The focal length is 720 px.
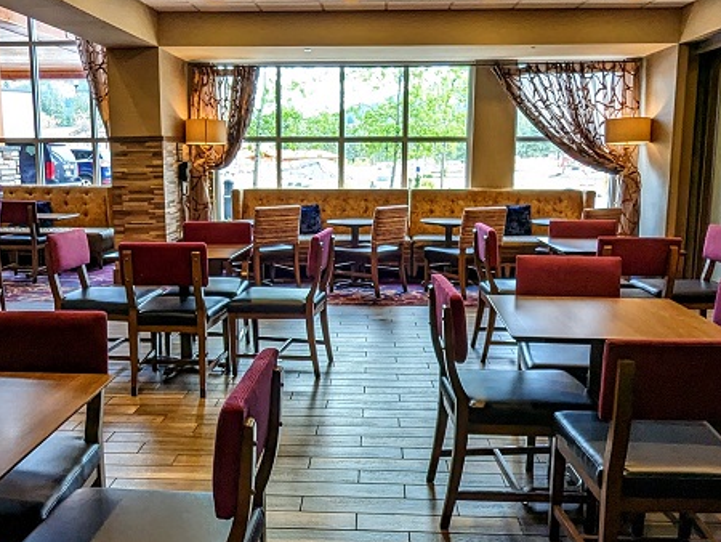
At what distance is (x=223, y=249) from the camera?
15.5 ft

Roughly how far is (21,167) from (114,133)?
3.09 m

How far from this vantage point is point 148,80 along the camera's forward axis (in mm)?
7661

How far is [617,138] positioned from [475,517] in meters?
5.94

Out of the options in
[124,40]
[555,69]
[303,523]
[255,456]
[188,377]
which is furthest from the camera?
[555,69]

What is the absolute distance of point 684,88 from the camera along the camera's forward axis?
743cm

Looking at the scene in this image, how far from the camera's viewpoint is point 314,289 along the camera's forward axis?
4419 mm

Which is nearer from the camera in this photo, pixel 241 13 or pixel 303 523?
pixel 303 523

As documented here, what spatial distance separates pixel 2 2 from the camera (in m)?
5.46

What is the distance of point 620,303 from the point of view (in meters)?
3.15

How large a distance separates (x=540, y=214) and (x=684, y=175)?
77.3 inches

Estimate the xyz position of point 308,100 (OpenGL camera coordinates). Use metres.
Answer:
(-0.72, 2.27, -9.72)

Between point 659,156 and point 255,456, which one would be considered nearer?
point 255,456

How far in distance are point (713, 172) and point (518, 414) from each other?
5671 mm

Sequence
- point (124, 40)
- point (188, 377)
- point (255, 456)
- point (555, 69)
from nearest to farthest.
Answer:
point (255, 456)
point (188, 377)
point (124, 40)
point (555, 69)

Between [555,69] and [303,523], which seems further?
[555,69]

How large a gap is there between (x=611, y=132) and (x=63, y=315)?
22.4 feet

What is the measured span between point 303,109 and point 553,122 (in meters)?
3.23

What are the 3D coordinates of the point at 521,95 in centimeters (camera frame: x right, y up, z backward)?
(200, 219, -926)

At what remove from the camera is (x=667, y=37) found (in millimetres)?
7400

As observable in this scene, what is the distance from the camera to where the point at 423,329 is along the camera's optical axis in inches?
231

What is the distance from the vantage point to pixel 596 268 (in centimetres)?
339

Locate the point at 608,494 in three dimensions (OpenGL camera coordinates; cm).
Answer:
(67, -61, -201)
